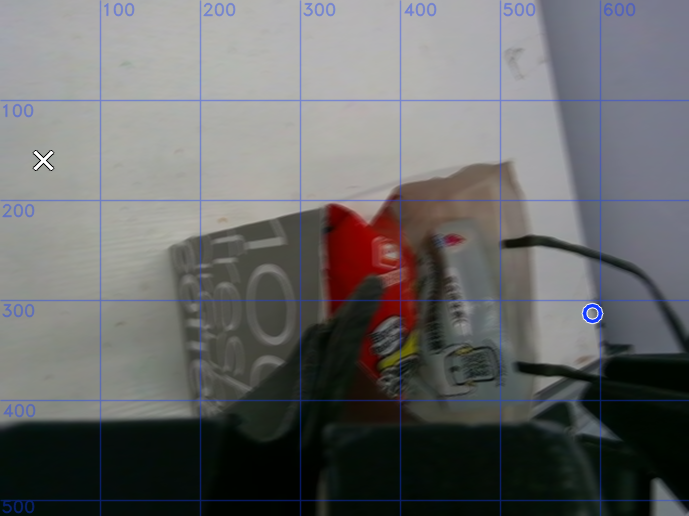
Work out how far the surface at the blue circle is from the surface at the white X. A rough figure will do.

68 cm.

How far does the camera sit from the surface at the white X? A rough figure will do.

28 cm.

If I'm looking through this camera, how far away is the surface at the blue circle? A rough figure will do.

62 cm.

